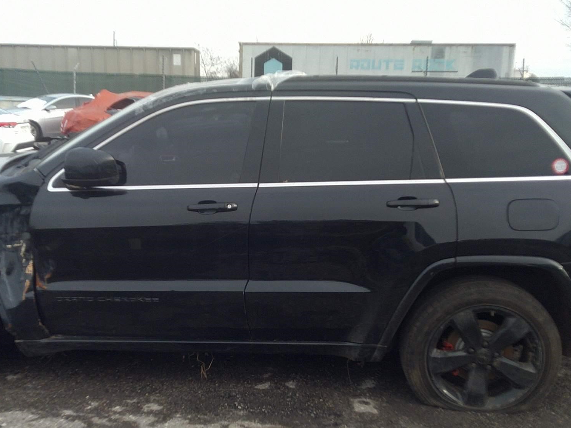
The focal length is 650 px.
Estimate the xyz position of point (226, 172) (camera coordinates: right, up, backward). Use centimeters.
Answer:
(-32, 22, -350)

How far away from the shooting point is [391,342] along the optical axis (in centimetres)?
357

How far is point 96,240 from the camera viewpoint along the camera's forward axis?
3.42 metres

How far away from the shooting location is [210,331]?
138 inches

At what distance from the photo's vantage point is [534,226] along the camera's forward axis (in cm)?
340

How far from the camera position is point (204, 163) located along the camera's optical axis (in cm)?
353

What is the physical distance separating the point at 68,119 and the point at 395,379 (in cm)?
993

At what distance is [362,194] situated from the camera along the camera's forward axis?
343 cm

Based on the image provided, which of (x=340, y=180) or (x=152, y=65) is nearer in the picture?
(x=340, y=180)

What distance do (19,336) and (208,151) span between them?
1463 mm

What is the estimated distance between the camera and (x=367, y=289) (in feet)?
11.3

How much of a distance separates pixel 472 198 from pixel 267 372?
1.59 metres

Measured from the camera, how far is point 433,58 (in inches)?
927

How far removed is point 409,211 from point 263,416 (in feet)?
4.34

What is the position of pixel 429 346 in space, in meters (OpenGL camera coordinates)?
(0.77, -0.71, -3.51)

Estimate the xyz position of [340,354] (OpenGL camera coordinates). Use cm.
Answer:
(30, -77, -356)

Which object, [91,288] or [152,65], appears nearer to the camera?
[91,288]

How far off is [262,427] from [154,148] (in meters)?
1.58

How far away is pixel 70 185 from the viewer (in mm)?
3428

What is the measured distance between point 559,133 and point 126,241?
2.34 metres

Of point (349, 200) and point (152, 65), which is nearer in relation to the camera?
point (349, 200)
